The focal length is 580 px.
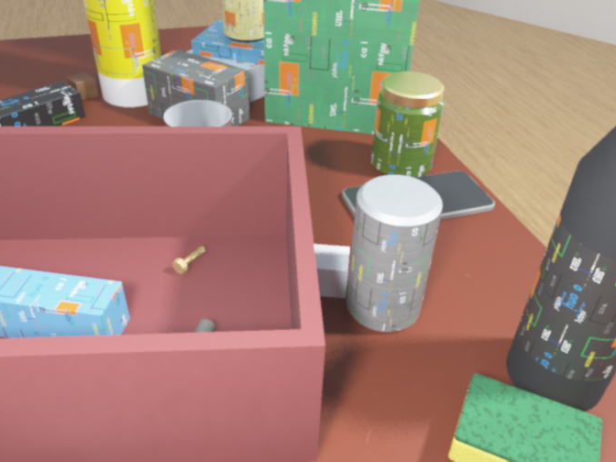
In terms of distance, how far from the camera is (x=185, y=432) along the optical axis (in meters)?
0.37

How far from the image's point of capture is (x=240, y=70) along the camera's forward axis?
0.75 metres

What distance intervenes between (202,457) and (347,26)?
1.679ft

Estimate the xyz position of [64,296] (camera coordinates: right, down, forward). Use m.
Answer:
(-0.189, 0.051, 0.455)

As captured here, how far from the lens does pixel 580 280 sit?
0.37 metres

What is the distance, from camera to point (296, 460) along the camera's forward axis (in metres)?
0.40

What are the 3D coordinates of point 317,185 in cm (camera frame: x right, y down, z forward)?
(1.1, -5.3, 67.2)

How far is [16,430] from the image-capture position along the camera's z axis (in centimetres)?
35.8

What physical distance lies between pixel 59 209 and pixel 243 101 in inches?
11.83

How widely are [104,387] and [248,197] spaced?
0.26 meters

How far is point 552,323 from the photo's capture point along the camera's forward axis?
15.76 inches

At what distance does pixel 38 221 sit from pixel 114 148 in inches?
4.60

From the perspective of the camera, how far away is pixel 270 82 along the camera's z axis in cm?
75.4

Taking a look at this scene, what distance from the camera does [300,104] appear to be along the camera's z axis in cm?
76.4

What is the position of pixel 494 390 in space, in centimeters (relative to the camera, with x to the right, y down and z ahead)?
(13.5, 11.5, 41.6)

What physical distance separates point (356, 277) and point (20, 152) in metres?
0.31

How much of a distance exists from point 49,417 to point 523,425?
306mm

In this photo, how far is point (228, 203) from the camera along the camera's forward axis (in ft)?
1.85
